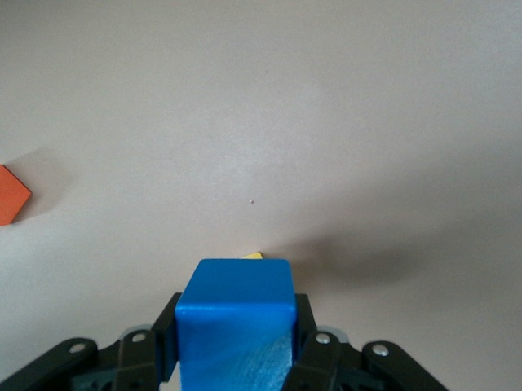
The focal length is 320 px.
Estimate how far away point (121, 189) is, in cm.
32.8
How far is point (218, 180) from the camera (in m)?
0.31
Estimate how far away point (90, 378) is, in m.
0.10
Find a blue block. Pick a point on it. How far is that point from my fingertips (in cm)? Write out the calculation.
Where the fingertips would meet: at (242, 311), depth ≈ 16.4 cm
Blue block: at (236, 313), depth ≈ 12.5 cm
Ahead = object depth - fingertip depth = 12.5 - 16.4 = -3.9 cm
Right of the fingertips ≈ 0.0 cm
Down from the fingertips ≈ -1.3 cm
Straight-line distance = √(ahead² + right² + down²) = √((-3.9)² + 0.0² + (-1.3)²) = 4.1 cm
